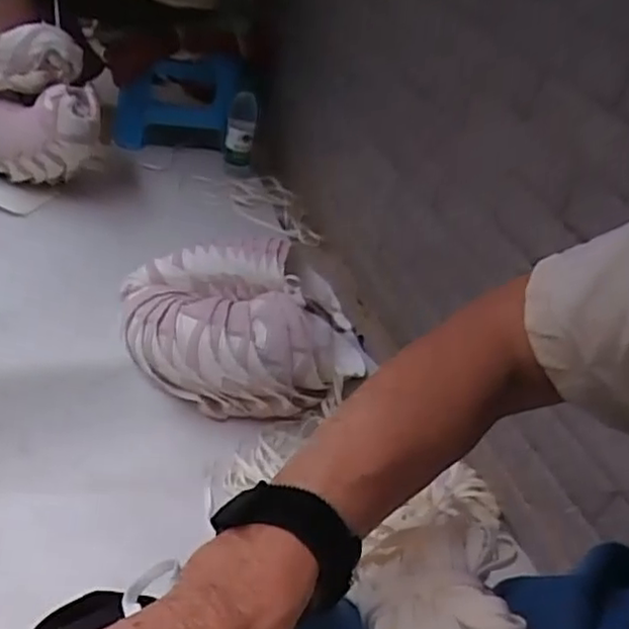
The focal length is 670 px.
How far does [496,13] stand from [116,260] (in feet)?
3.12

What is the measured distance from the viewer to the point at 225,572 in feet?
0.84

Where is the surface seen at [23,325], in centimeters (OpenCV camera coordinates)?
(-53.0, 1.9, 122.2)

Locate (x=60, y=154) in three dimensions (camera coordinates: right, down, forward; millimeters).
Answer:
(-515, -325, 1363)

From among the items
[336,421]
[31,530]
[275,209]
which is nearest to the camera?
[336,421]

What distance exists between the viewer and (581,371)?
12.34 inches

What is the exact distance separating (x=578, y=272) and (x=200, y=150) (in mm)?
1579

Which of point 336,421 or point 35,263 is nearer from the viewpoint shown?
point 336,421

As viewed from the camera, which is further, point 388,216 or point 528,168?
point 388,216

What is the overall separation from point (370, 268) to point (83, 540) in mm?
758

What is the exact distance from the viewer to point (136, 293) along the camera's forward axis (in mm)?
1054

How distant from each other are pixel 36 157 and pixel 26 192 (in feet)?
0.39

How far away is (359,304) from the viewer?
53.05 inches

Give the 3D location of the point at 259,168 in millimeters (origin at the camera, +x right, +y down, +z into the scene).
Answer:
(-140, -371, 1705)

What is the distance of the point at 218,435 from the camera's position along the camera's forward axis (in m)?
0.98

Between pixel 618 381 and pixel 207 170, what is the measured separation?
1.47 m

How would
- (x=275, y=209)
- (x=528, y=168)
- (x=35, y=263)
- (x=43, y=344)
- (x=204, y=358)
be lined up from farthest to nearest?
(x=275, y=209) > (x=35, y=263) > (x=43, y=344) > (x=528, y=168) > (x=204, y=358)

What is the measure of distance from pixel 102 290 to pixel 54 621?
119.7 centimetres

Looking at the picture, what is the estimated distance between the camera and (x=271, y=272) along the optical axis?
1.12 metres

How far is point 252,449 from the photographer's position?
0.97 metres

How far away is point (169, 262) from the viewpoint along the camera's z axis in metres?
1.11

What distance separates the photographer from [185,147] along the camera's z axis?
70.20 inches

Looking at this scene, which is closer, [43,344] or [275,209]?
[43,344]
